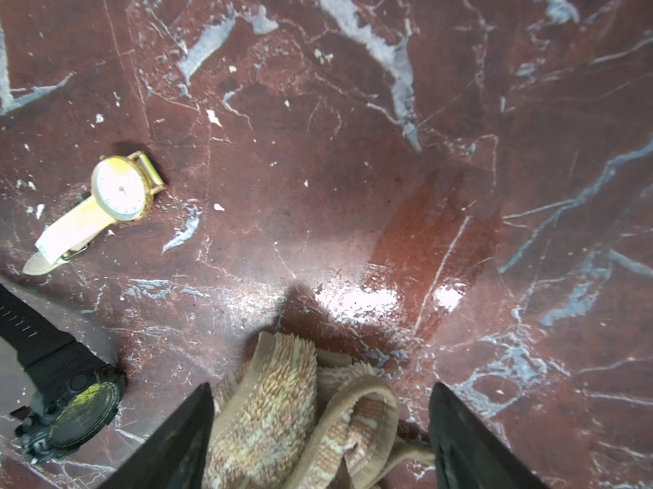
In the picture, is the beige cloth @ column 273, row 381 further left or further right than the gold watch @ column 121, row 190? Format: JSON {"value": "right"}
Judging by the image, which way, down or up, should the gold watch @ column 121, row 190 go to reach the beige cloth @ column 273, row 381? Format: JSON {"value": "down"}
Moving 10 cm along the pointing direction, do the gripper's fingertips undershoot the gold watch @ column 121, row 190? Format: JSON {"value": false}
